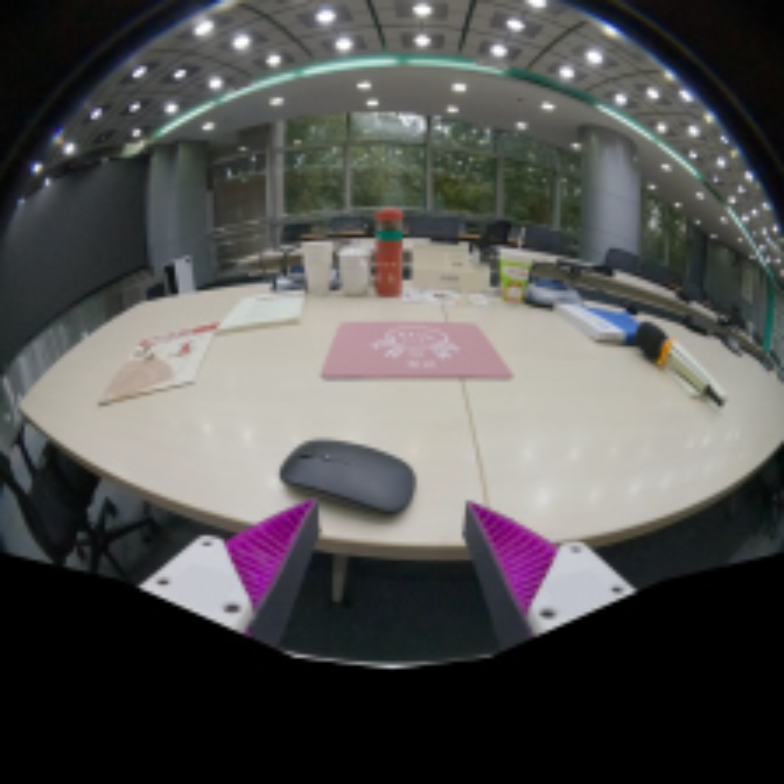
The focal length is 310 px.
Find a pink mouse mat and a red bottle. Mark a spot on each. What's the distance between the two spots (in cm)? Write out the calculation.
Pink mouse mat: at (414, 351), depth ≈ 46.1 cm
Red bottle: at (390, 260), depth ≈ 68.7 cm
Gap in the image plane ≈ 25.5 cm
Depth gap = 68.7 - 46.1 = 22.6 cm
Total distance = sqrt(gap in the image plane^2 + depth gap^2) = sqrt(25.5^2 + 22.6^2) = 34.1 cm
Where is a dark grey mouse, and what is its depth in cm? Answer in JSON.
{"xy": [348, 474], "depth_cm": 23.2}
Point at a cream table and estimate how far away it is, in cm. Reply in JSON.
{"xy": [561, 439], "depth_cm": 29.1}
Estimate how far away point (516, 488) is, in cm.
23.9
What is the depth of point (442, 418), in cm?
32.4
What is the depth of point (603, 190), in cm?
265.1
